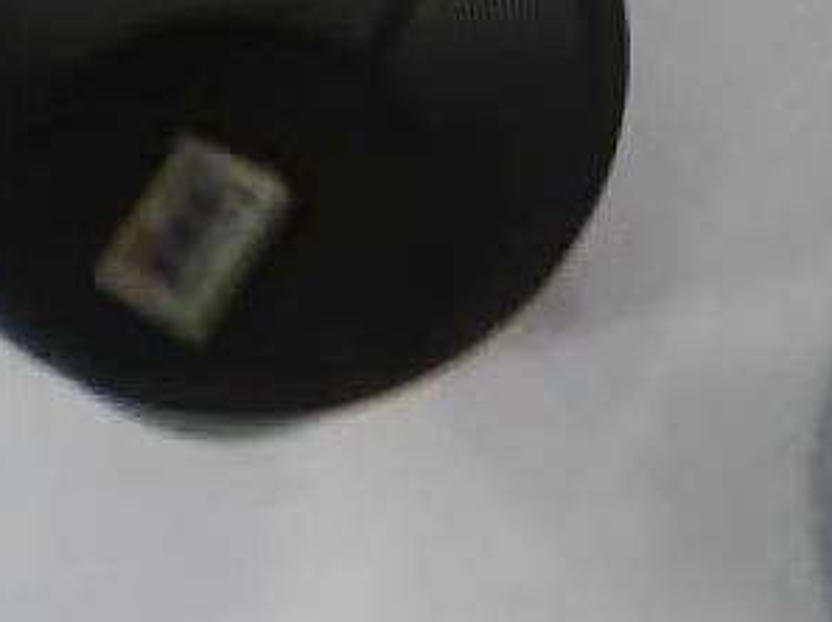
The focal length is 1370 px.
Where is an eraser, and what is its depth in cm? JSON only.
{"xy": [194, 228], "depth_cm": 24.0}
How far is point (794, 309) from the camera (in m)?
0.250
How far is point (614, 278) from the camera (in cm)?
25.0
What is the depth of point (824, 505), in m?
0.247
